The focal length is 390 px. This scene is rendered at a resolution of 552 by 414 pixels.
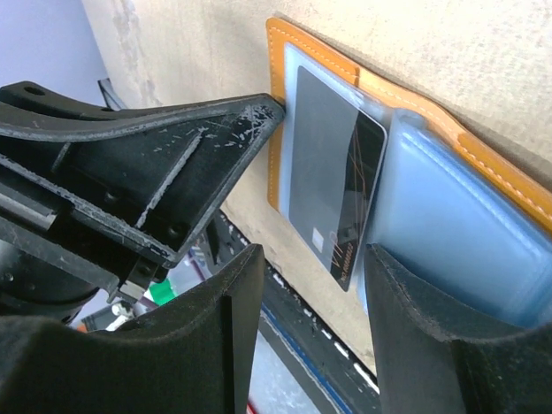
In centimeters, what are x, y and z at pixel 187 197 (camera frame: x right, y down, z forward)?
(-3.9, -0.4, 17.7)

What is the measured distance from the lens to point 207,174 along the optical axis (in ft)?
0.57

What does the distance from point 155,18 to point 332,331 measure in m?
0.25

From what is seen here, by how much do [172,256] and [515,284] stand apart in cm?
13.6

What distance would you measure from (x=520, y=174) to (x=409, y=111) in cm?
3.7

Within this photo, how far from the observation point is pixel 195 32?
23.6 cm

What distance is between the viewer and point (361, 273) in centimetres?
16.2

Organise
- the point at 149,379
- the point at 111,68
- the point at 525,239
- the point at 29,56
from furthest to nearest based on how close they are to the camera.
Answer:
1. the point at 29,56
2. the point at 111,68
3. the point at 525,239
4. the point at 149,379

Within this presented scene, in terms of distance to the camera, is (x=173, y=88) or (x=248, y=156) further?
(x=173, y=88)

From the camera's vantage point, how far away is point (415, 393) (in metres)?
0.07

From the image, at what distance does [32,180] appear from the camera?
0.519 ft

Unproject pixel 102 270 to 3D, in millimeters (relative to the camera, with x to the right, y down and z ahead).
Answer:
(-70, 26, 164)

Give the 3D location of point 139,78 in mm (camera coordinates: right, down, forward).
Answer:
(-139, -132, 412)

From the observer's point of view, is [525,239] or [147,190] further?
[147,190]

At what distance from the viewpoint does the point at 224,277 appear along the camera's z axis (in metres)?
0.11

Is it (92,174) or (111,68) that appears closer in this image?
(92,174)

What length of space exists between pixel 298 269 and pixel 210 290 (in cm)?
15.5

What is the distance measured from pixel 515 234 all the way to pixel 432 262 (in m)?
0.03

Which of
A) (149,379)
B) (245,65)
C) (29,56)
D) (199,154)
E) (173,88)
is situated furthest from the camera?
(29,56)

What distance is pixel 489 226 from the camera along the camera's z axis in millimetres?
92

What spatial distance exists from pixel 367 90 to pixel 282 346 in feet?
0.85

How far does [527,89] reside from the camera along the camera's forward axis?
0.273 ft

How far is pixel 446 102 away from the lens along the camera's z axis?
10.4 centimetres
